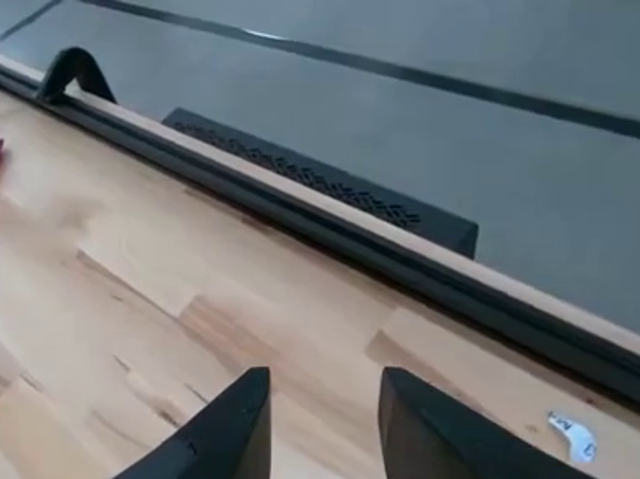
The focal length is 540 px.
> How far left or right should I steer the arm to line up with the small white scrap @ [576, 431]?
right 13.8 centimeters
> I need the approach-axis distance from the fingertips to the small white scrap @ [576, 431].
about 13.1 centimeters
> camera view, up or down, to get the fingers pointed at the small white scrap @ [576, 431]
down
